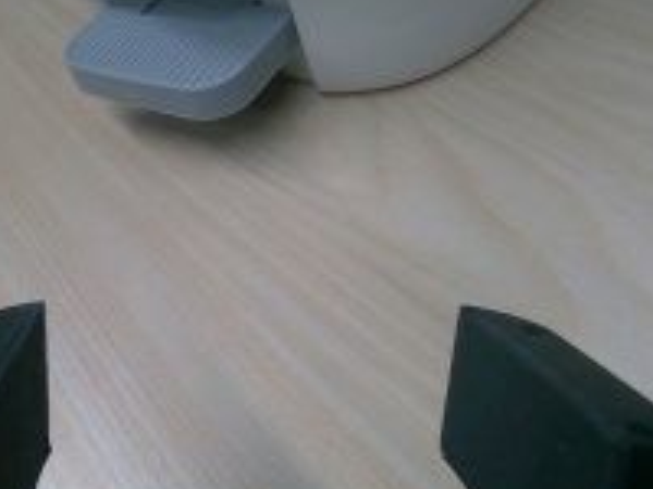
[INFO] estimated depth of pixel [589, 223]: 17.5 centimeters.
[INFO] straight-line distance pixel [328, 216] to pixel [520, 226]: 4.6 centimeters.
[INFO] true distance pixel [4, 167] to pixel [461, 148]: 14.6 centimeters.
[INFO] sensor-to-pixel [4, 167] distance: 22.8 centimeters.
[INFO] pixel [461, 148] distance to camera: 19.6 centimeters.
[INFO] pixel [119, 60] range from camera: 20.1 centimeters.
